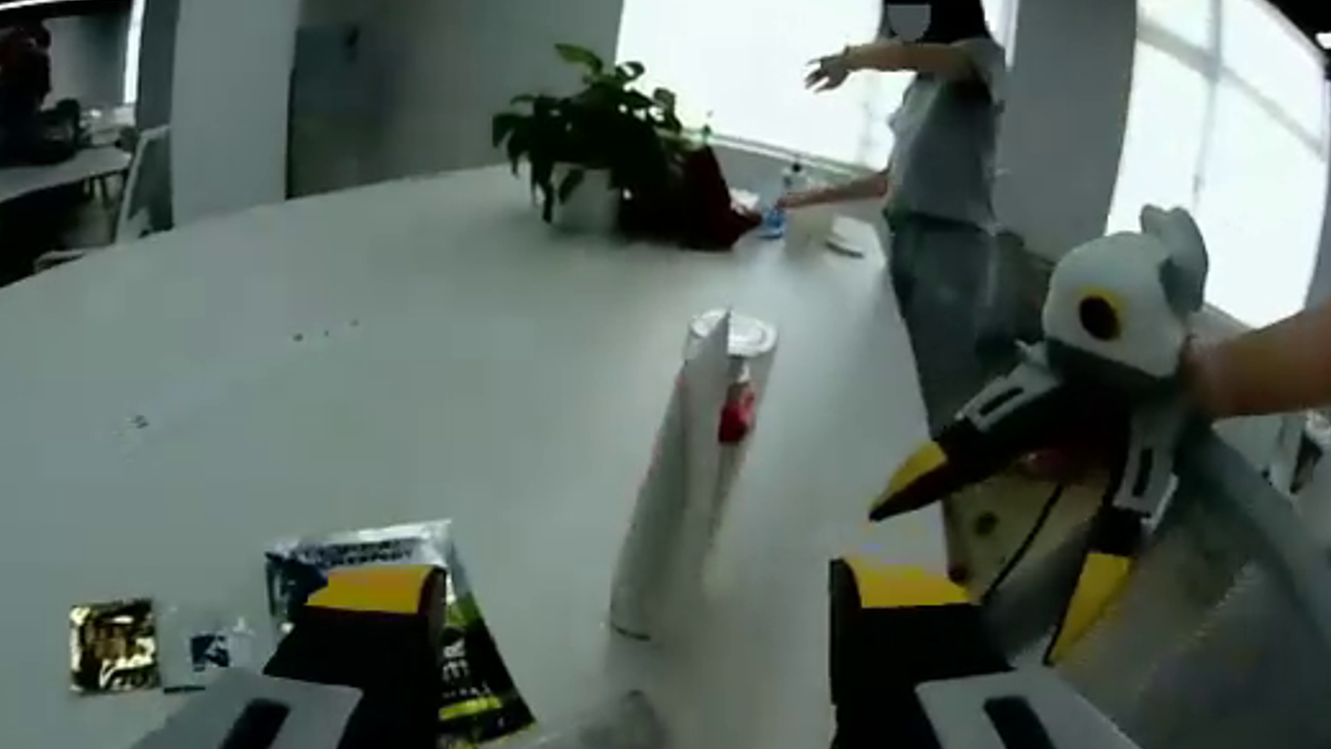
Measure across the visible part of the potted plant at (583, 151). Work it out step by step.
True span ≈ 28.0 cm
Endpoints: (539, 201), (640, 87)
Span in the image = sqrt((640 - 539)^2 + (201 - 87)^2) = 152 px
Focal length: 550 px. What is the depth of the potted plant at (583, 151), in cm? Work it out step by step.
Distance from the camera = focal length * true span / span in the image = 550 * 28.0 / 152 = 101.3 cm
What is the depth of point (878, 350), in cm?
69.3
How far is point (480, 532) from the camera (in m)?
0.315
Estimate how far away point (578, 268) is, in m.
0.812
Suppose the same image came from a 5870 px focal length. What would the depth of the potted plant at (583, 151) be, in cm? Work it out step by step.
Distance from the camera = focal length * true span / span in the image = 5870 * 28.0 / 152 = 1081.3 cm
